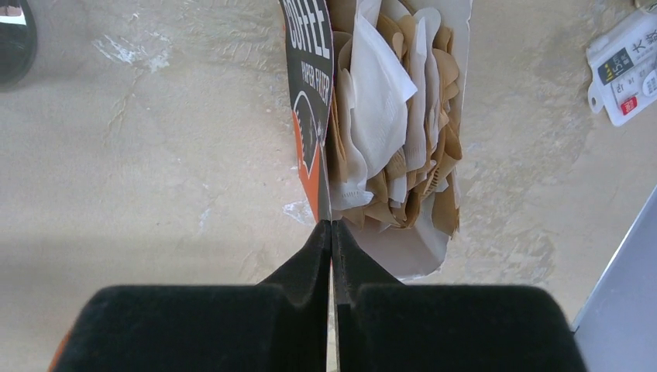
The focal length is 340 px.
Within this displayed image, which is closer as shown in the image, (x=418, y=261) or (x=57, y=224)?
(x=418, y=261)

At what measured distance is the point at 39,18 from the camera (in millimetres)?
203

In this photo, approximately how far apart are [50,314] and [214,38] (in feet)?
0.923

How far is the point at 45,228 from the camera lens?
0.260 metres

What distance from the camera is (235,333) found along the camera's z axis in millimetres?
31

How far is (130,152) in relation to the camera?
0.804ft

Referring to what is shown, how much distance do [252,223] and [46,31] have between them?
0.185m

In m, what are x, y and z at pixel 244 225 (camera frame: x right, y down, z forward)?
(-0.077, 0.029, 0.286)

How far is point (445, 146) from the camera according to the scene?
0.150 meters

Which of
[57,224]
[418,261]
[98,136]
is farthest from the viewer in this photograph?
[57,224]

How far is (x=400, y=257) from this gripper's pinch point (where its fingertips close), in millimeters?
39

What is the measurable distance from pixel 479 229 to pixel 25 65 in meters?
0.375

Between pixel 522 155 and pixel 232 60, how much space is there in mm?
254

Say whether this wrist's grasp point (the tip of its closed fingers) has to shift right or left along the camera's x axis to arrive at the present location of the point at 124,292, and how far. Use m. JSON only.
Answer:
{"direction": "left", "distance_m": 0.020}

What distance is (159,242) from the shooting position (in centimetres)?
28.0

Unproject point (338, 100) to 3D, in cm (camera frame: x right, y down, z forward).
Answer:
(0.2, -3.5, 12.9)

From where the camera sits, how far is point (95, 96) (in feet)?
0.740

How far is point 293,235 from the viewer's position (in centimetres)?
29.8

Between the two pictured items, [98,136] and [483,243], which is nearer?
[98,136]

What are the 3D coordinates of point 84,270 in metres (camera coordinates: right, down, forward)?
(-0.212, 0.067, 0.281)

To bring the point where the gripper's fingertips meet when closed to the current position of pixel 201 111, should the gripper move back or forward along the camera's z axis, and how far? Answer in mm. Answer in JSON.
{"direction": "forward", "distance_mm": 91}

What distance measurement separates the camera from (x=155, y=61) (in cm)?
22.2

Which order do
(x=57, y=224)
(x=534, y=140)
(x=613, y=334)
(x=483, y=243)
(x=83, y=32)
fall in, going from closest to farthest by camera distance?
(x=83, y=32) < (x=57, y=224) < (x=534, y=140) < (x=483, y=243) < (x=613, y=334)

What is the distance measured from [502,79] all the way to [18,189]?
1.233 feet

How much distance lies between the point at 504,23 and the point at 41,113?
0.332 meters

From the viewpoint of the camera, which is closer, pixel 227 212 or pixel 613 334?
pixel 227 212

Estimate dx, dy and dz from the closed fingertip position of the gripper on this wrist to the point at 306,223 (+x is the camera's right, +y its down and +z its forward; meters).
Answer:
(-0.023, 0.013, 0.144)
